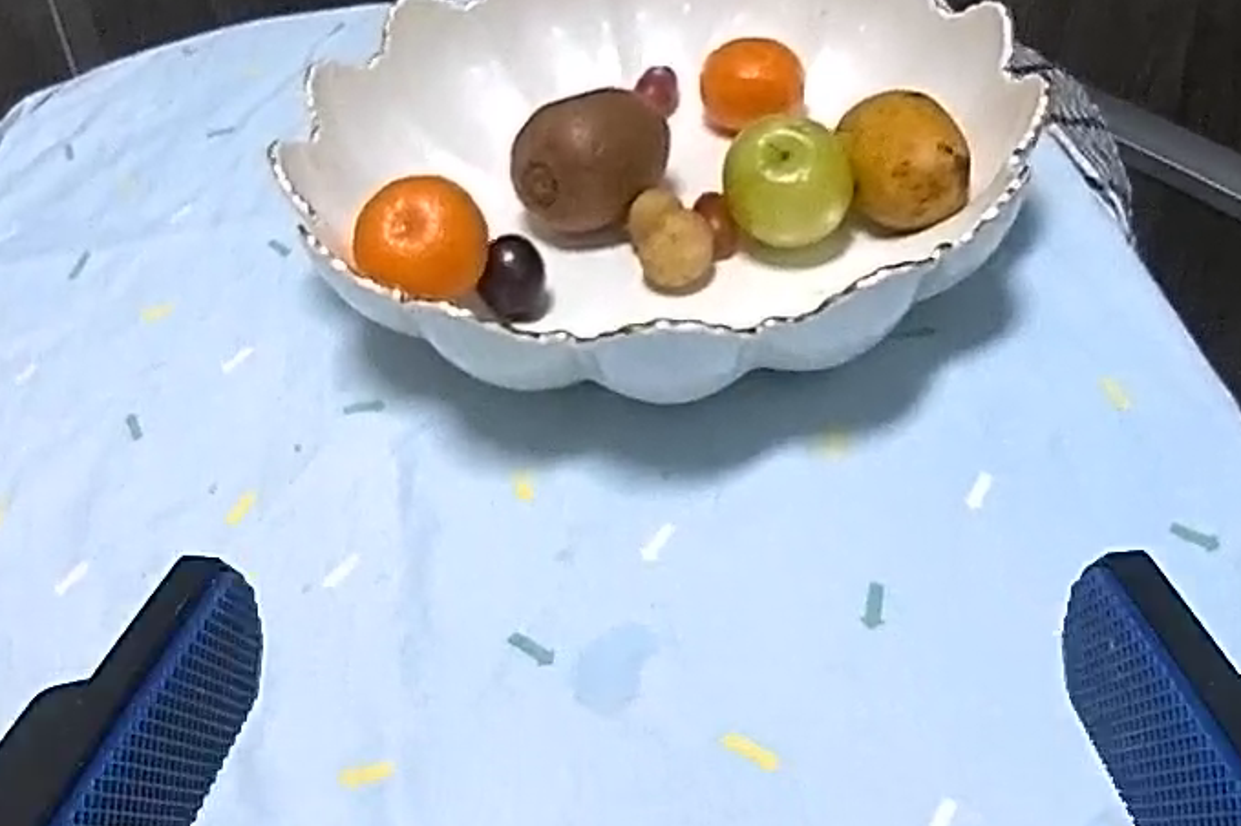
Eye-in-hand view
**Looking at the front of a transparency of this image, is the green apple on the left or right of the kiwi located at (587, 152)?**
right

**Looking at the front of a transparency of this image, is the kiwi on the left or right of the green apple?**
left

